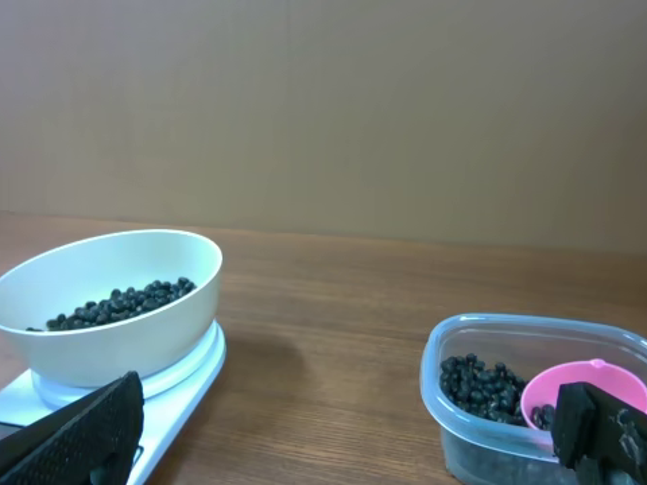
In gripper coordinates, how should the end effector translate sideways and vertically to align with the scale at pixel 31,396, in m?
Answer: left 0.244 m / down 0.169 m
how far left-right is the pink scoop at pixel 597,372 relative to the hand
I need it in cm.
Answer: right 15.8 cm
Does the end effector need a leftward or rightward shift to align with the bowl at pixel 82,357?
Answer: left
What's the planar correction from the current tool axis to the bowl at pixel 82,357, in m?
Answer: left 0.176 m / down 0.113 m
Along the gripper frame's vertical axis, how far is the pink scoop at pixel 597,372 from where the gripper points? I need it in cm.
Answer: down 12.6 cm
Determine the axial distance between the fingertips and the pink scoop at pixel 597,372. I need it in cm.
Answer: about 15.3 cm
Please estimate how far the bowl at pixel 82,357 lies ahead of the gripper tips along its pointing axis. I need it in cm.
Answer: about 15.0 cm
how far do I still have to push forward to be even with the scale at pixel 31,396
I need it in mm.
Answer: about 173 mm
